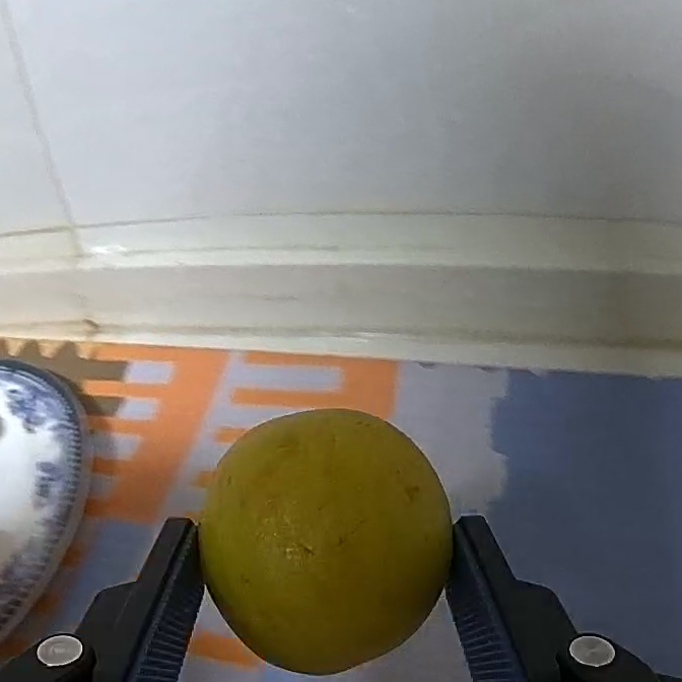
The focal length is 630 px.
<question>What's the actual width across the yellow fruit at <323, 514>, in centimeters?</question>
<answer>It's about 4.4 cm across.</answer>
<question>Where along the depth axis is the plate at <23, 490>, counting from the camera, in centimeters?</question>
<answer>The camera is 25.5 cm from the plate at <23, 490>.</answer>
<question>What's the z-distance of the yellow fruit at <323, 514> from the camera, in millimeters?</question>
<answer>99 mm.</answer>
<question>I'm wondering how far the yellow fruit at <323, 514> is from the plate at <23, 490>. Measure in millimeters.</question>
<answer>About 209 mm.</answer>
